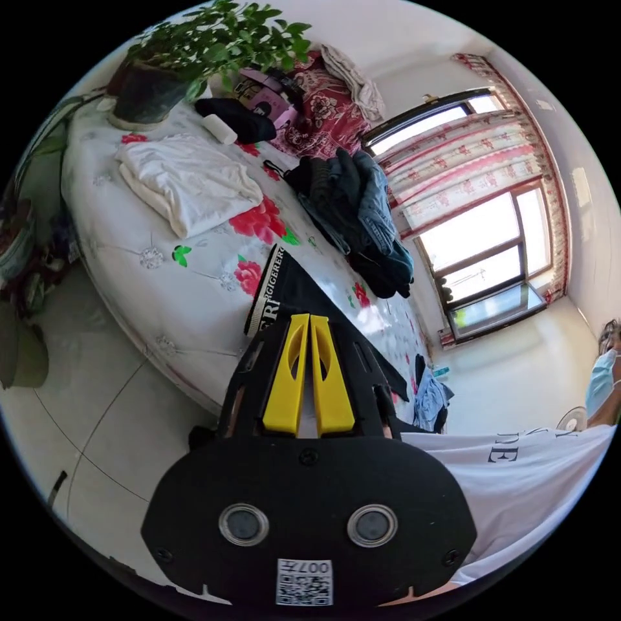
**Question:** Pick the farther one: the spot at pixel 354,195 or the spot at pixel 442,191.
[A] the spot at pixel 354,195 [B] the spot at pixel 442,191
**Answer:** B

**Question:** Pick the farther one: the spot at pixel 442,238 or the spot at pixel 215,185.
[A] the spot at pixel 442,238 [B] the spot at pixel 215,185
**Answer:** A

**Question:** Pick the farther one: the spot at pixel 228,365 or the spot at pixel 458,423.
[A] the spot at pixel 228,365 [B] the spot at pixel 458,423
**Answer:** B

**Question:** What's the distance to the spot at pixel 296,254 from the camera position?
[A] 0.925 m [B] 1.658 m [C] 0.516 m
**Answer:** C

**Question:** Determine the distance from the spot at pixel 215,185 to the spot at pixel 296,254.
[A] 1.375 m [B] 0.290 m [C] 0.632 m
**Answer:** B

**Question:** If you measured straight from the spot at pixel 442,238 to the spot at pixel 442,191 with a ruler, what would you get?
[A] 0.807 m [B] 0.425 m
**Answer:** A

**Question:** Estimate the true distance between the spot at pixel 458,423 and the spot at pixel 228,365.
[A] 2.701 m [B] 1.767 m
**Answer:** A

